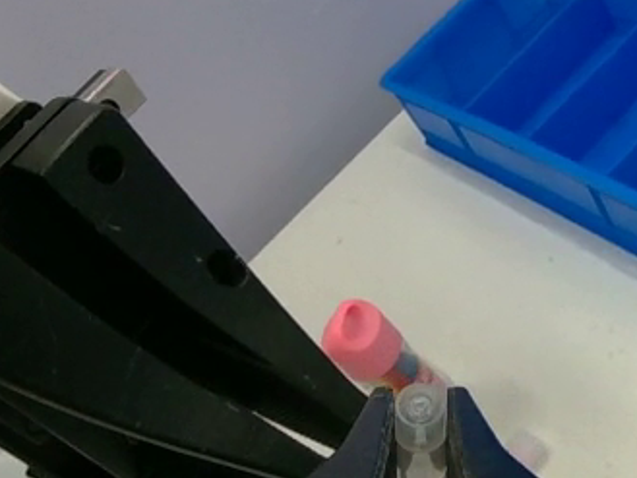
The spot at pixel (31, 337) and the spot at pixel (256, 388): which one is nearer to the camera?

The spot at pixel (31, 337).

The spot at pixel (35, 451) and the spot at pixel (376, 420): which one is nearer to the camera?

The spot at pixel (376, 420).

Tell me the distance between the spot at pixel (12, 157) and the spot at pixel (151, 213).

2.8 cm.

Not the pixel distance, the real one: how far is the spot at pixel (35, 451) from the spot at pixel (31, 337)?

4.4 cm.

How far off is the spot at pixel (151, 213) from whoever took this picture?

16.5 cm.

